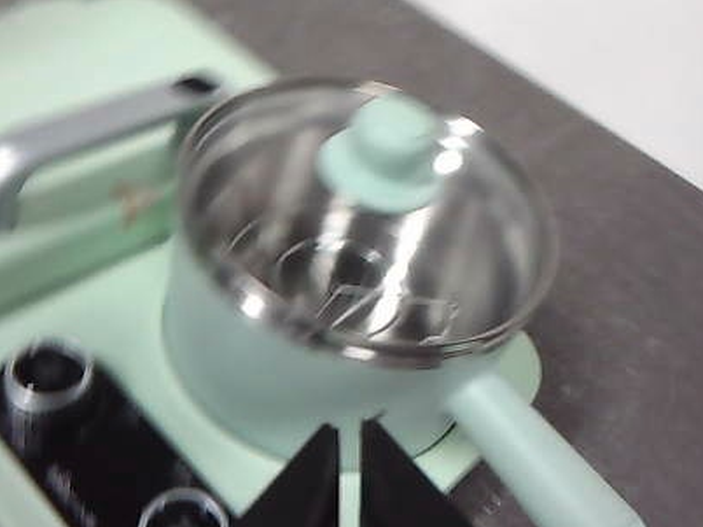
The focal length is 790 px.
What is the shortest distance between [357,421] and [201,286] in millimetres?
80

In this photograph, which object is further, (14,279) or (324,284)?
(324,284)

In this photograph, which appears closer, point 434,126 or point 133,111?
point 434,126

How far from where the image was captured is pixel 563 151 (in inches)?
25.93

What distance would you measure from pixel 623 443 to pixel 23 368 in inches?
13.07

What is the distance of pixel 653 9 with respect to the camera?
2.099 feet

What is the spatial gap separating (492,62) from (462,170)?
39.7cm

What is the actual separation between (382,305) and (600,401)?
0.588 ft

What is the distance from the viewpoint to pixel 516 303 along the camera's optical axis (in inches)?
12.79

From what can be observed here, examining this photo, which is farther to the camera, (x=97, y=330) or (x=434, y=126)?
(x=97, y=330)

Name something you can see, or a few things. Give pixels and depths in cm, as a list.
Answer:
- steamer (282,352): 28.8 cm

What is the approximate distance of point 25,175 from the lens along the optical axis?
1.066ft

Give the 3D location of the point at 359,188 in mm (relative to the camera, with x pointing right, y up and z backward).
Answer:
(3, 29, -302)

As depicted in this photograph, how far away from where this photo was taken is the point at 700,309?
0.565 meters

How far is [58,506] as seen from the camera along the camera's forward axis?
11.72 inches

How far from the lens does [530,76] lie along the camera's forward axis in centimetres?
73.4

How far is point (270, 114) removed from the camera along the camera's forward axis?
35.6cm

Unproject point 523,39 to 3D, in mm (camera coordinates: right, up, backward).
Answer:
(159, 207, -728)
